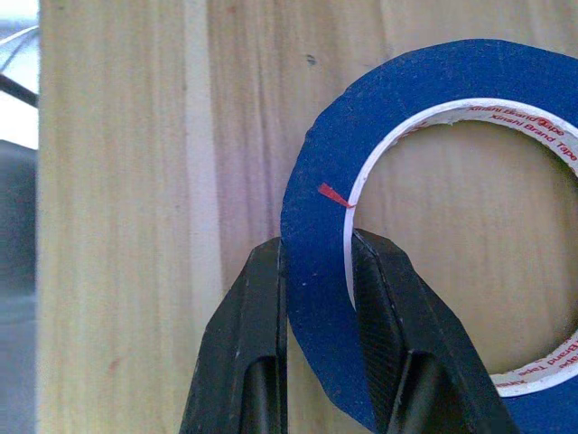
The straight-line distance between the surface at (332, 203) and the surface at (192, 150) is 5.4 cm.
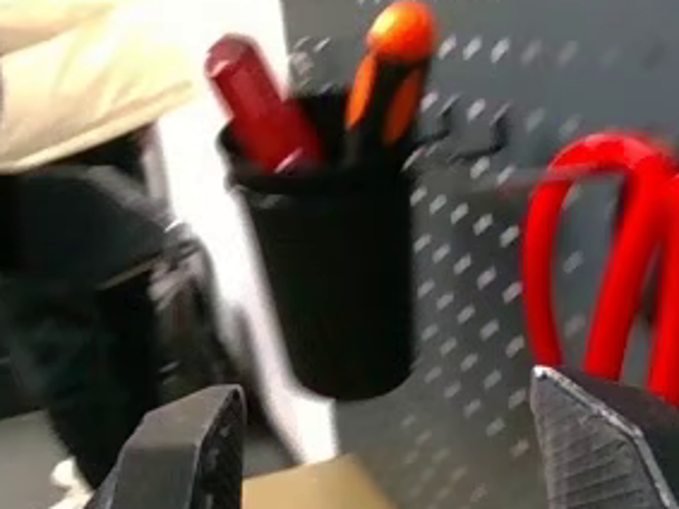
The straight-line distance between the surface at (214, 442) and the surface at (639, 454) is 3.7 cm.
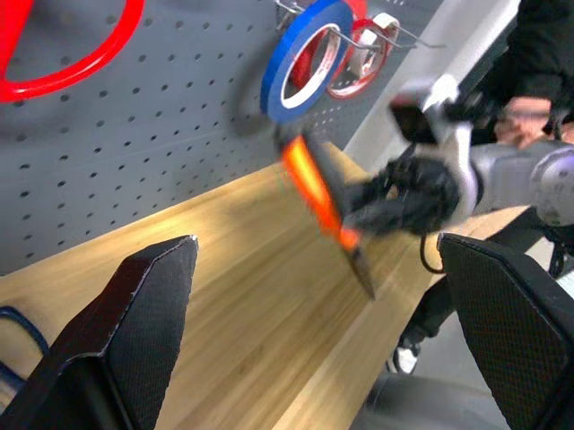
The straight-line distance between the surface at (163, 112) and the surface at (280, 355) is 24.8 cm.
